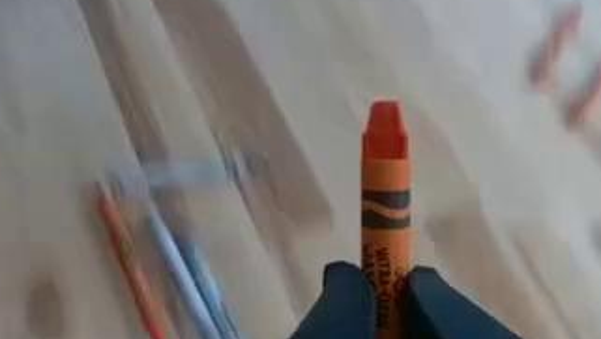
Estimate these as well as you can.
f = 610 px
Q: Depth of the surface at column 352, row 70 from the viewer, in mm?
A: Approximately 395 mm.
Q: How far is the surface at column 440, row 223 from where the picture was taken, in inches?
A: Approximately 13.5 in.
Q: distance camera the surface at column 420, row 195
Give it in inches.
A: Approximately 13.8 in.
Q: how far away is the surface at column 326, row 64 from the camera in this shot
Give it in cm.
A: Approximately 39.6 cm.
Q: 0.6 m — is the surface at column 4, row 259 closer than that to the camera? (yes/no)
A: Yes.
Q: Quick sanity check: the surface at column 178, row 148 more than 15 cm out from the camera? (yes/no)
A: Yes.
